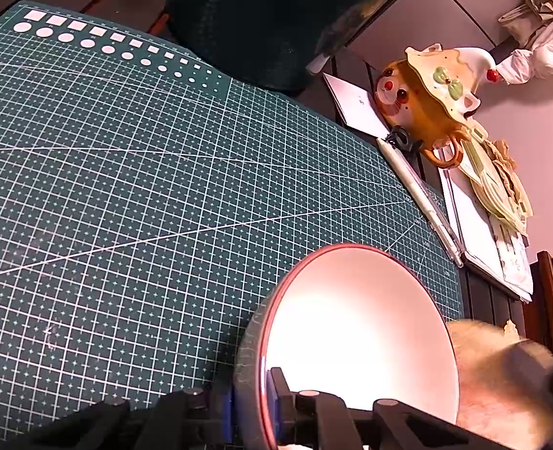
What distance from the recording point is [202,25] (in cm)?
24.0

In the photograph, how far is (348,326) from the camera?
0.566ft

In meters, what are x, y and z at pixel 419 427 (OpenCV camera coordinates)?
(0.037, 0.049, 0.075)

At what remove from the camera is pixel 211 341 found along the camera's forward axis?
163 mm

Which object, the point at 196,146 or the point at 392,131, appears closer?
the point at 196,146

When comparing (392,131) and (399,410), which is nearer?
(399,410)

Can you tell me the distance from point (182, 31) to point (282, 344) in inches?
9.50

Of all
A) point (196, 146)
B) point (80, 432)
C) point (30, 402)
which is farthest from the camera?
point (196, 146)

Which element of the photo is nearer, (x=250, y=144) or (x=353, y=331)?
(x=353, y=331)

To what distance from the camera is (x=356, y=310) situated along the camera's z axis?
174 mm

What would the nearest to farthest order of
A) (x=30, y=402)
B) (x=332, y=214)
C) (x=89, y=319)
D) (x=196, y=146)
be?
(x=30, y=402), (x=89, y=319), (x=196, y=146), (x=332, y=214)

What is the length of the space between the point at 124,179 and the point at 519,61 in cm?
162.9

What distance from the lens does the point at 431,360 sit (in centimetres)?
16.9

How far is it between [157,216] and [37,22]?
18.4cm

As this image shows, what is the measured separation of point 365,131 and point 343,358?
234 millimetres

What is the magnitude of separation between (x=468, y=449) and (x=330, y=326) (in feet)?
0.365

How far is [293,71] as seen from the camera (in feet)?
0.902

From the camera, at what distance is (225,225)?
0.198m

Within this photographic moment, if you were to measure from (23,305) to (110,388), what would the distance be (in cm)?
5.2

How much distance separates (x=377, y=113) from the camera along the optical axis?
1.232 ft

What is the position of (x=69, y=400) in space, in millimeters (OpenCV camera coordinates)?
(-84, 68, 116)

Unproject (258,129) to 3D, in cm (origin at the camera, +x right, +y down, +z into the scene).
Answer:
(-1.2, -6.8, 25.1)

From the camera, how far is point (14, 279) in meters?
0.124
